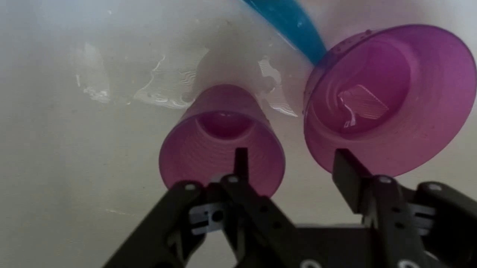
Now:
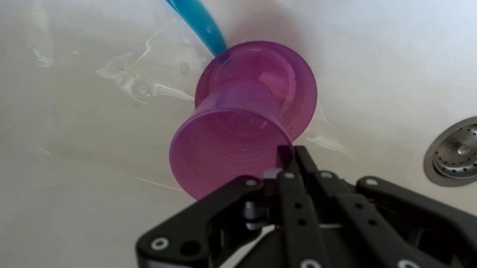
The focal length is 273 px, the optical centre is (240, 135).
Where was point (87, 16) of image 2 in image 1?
[144, 38]
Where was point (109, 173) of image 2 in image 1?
hidden
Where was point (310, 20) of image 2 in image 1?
out of view
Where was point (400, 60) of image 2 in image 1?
out of view
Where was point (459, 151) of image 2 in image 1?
out of view
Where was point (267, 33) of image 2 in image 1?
[377, 14]
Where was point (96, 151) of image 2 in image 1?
hidden
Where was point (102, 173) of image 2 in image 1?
hidden
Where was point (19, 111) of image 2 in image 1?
[79, 164]
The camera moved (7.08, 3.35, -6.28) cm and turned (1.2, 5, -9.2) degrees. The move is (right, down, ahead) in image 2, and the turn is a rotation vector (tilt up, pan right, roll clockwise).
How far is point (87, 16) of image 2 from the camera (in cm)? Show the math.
Match in image 1: (144, 38)
Lens distortion: small
Without the rotation = (144, 38) rotated by (-1.2, -5, 9.2) degrees = (134, 25)
Parallax in x = 134 - 87 = 47 px
Pixels from centre = 134 - 240 = -106 px
Depth = (focal length * move right - pixels from centre * move ahead) / parallax = (273 * 7.08 - (-106) * (-6.28)) / 47 = (1932.84 - 665.68) / 47 = 1267.16 / 47 = 27.0 cm
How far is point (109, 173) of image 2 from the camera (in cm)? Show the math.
Match in image 1: hidden, so can't triangulate
Depth ~ 36.3 cm
